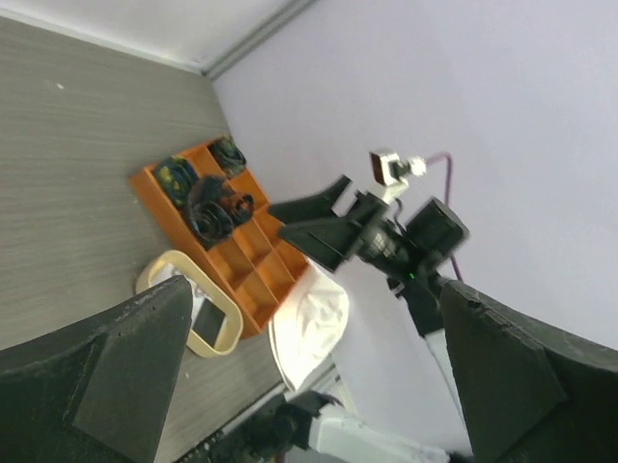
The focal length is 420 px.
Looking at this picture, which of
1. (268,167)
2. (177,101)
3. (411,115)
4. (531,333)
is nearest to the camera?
(531,333)

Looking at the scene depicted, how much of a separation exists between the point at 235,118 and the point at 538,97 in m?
0.660

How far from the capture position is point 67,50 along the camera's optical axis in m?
0.705

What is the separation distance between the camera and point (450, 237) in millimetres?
510

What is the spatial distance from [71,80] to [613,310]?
998mm

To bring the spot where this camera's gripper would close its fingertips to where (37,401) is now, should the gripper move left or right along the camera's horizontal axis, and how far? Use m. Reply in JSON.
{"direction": "left", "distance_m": 0.046}

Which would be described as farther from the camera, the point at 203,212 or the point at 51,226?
the point at 203,212

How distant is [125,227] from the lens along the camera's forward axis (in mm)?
668

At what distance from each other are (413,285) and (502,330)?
1.437ft

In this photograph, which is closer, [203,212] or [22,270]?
[22,270]

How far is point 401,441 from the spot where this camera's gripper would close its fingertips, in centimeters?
52.7

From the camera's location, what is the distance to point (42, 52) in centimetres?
66.5

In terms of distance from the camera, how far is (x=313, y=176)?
0.950 m

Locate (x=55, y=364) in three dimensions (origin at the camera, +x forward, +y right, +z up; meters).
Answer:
(0.073, -0.044, -0.023)

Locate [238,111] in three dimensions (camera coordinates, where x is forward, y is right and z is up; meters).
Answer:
(1.019, -0.171, 0.292)

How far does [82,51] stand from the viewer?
73.2cm

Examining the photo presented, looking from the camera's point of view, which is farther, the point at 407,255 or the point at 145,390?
the point at 407,255

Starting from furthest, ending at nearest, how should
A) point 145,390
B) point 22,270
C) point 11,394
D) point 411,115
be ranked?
point 411,115 > point 22,270 > point 145,390 > point 11,394

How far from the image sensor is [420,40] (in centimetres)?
80.5

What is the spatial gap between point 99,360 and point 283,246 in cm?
84.5

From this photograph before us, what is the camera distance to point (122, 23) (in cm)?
77.6

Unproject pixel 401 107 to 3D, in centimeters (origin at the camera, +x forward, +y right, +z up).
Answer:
(83.8, 18.7, 25.1)

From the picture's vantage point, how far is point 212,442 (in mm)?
647

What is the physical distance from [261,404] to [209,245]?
0.998 ft

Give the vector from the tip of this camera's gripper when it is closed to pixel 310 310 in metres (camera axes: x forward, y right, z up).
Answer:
(0.753, 0.002, -0.151)

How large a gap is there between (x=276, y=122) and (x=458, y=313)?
35.51 inches

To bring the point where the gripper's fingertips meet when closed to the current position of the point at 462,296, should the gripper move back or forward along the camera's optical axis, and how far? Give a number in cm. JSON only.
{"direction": "back", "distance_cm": 2.7}
